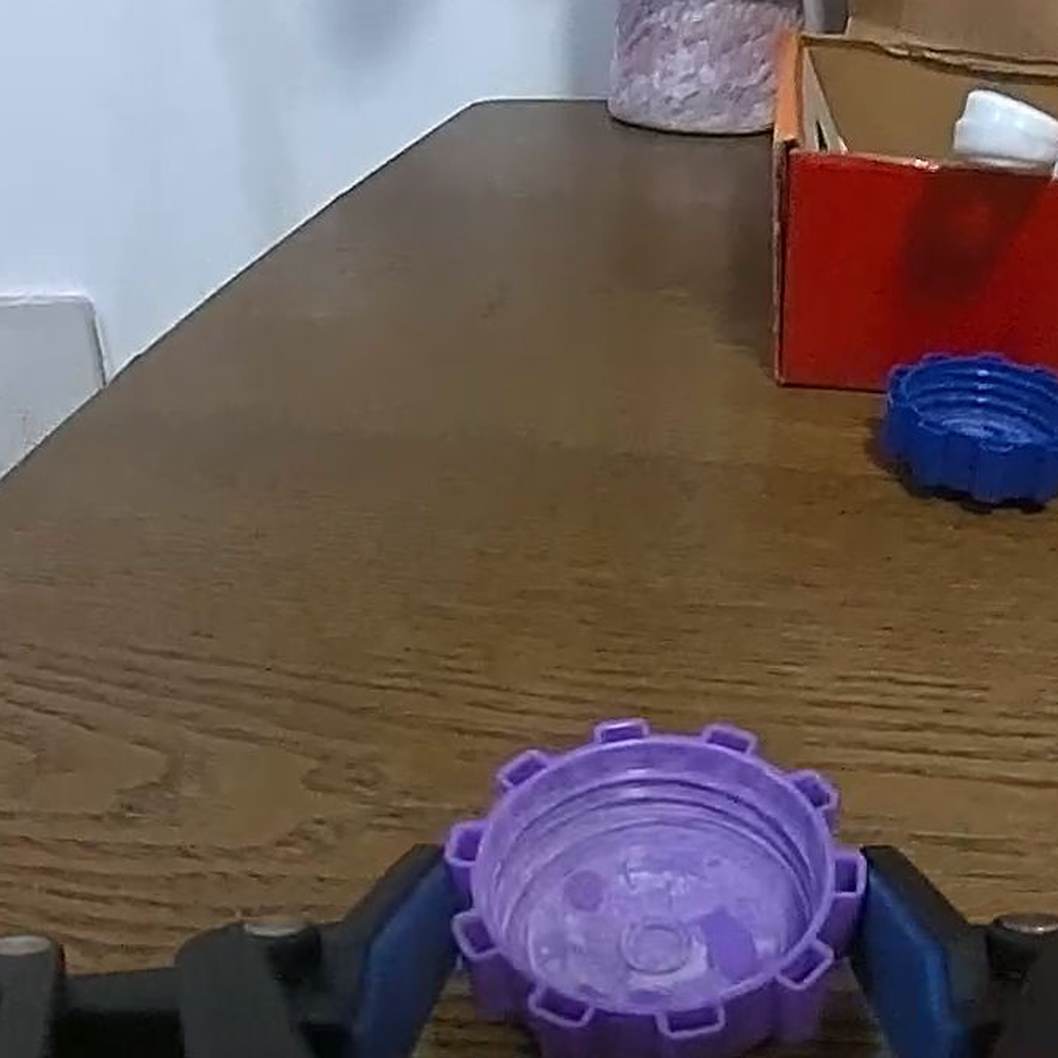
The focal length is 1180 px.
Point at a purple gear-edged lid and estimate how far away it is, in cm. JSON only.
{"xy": [660, 894], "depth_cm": 15.0}
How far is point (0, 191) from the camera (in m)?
0.798
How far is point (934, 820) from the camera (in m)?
0.196
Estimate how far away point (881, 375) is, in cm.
32.7
